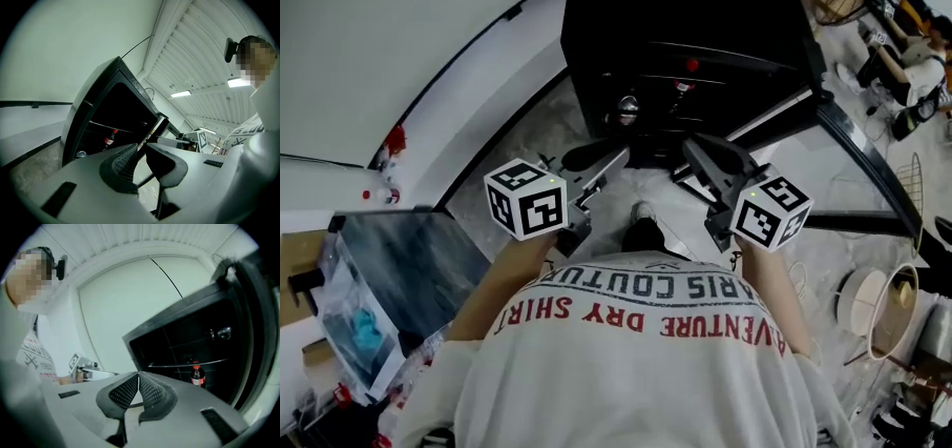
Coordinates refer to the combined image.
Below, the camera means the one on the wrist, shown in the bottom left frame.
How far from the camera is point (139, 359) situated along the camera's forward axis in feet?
0.88

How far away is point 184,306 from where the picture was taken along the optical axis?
0.336 feet

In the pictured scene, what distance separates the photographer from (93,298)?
89.7 cm

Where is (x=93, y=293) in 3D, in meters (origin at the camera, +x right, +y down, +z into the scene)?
(-0.825, -0.769, 0.896)

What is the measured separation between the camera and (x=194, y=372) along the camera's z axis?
0.20m

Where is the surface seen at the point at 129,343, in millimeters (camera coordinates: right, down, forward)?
(-42, 25, 260)

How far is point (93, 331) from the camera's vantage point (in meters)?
0.92

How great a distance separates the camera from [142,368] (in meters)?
0.27

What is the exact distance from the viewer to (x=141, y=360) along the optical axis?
273 mm

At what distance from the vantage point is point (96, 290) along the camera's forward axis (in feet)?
2.92

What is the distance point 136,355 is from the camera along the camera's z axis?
26.6 centimetres
